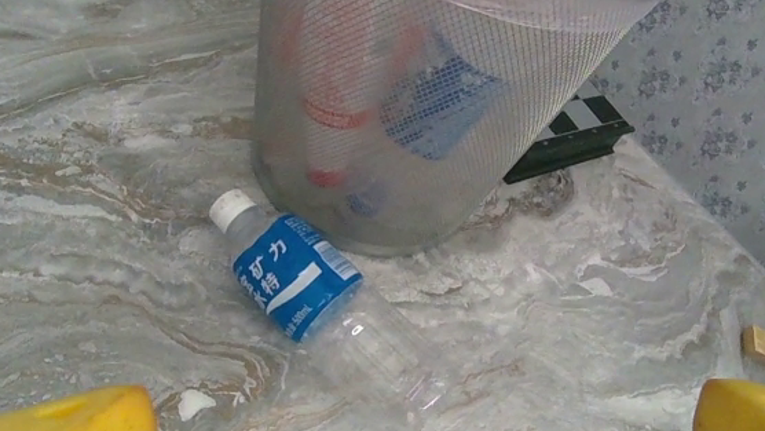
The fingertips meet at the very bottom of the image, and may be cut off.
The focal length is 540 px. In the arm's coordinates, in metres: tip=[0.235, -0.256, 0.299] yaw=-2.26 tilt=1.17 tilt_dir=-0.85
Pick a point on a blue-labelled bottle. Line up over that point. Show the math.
Blue-labelled bottle: pixel (302, 281)
Where the gripper would land: below the image
Error right in the image ≈ -0.003 m
Error up in the image ≈ 0.156 m
Image right, in the arm's axes = (cos(yaw), sin(yaw)) = (cos(-2.26), sin(-2.26)) = (-0.636, -0.772)
Image up, in the arm's axes = (-sin(yaw), cos(yaw)) = (0.772, -0.636)
Move = error right × image right + error up × image up = -0.003 × (-0.636, -0.772) + 0.156 × (0.772, -0.636) = (0.122, -0.097) m
Target = tip + move = (0.235, -0.256) + (0.122, -0.097) = (0.357, -0.353) m
Length of the move = √(0.122² + (-0.097)²) = 0.156 m
Lined up already (within 0.02 m)? 0.156 ≥ 0.02, so no
